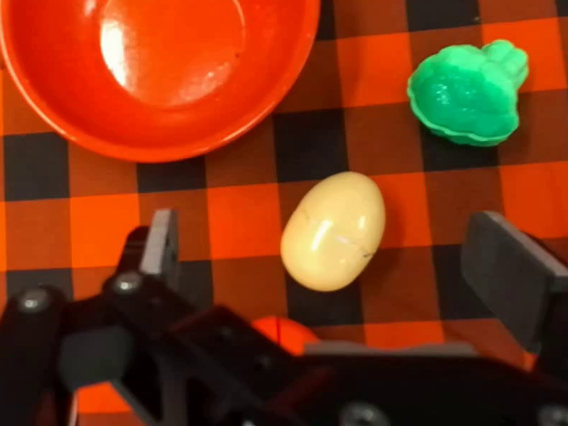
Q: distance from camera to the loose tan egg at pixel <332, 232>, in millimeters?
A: approx. 249 mm
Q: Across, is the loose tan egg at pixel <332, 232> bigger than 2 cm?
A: yes
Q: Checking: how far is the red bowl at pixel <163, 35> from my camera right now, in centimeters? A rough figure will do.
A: approx. 31 cm
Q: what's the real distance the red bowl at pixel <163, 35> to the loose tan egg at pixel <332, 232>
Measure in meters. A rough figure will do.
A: approx. 0.15 m
